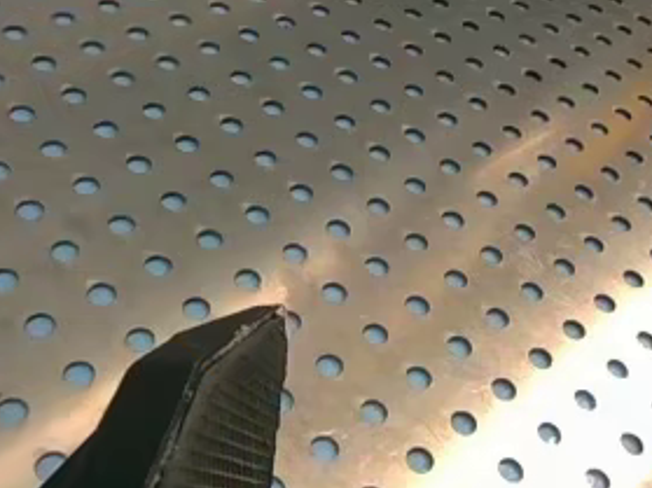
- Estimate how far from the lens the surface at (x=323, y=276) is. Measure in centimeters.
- 23.0 centimeters
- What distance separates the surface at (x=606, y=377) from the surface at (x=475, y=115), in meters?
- 0.096 meters
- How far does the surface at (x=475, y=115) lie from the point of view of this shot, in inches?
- 11.1 inches
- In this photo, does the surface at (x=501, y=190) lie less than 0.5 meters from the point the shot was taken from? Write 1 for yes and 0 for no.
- 1
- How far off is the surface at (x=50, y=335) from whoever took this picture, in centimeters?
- 20.7 centimeters
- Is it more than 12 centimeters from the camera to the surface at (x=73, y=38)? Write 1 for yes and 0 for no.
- 1
